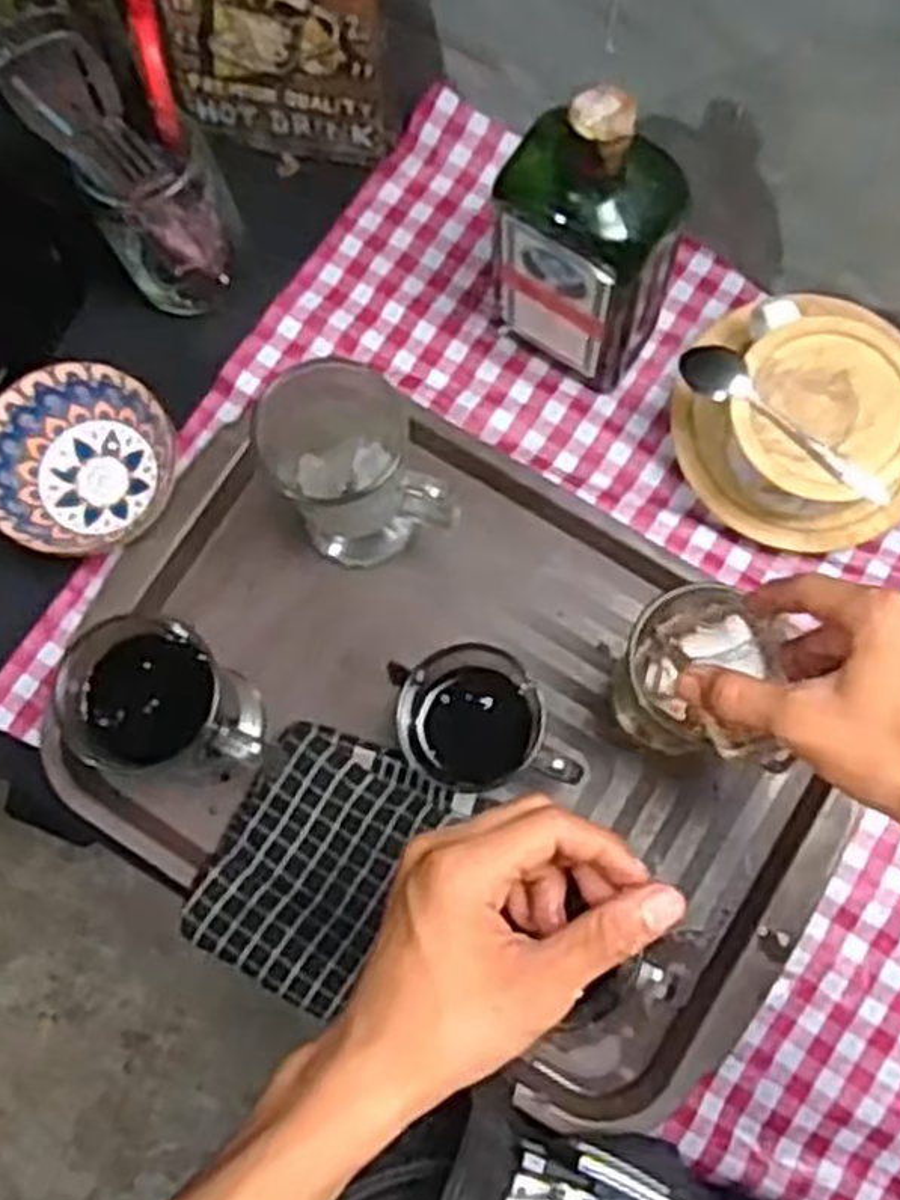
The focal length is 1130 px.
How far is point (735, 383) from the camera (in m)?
0.579
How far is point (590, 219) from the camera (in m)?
0.566
